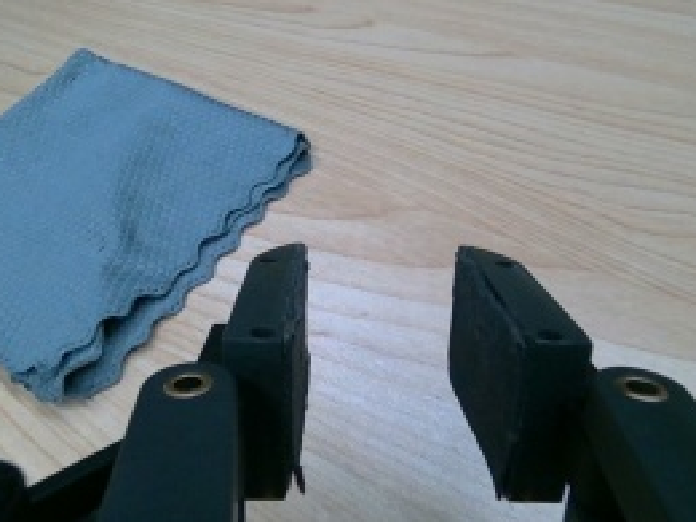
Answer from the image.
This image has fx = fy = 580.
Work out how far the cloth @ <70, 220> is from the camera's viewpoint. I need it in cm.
roughly 19.8 centimeters
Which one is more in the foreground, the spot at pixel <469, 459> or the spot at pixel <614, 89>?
the spot at pixel <469, 459>
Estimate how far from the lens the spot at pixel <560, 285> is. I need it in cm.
roughly 16.6 centimeters
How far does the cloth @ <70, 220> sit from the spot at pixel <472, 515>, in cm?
roughly 15.8 centimeters
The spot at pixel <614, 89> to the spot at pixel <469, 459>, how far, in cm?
roughly 15.6 centimeters
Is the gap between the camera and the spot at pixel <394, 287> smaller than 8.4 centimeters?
no
